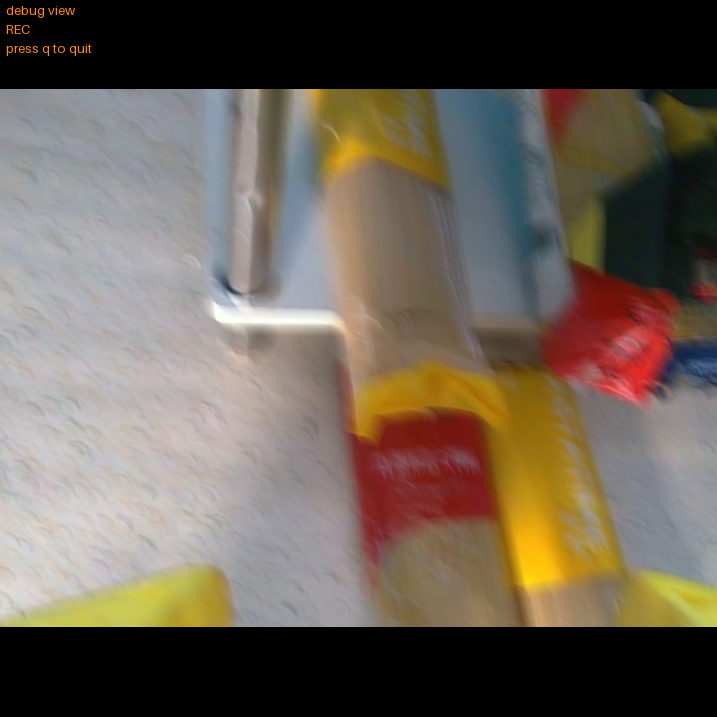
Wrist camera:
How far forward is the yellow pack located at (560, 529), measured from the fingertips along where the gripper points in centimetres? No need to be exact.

18

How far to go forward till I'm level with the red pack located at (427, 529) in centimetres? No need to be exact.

15

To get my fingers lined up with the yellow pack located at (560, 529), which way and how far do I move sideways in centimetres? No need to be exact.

right 8

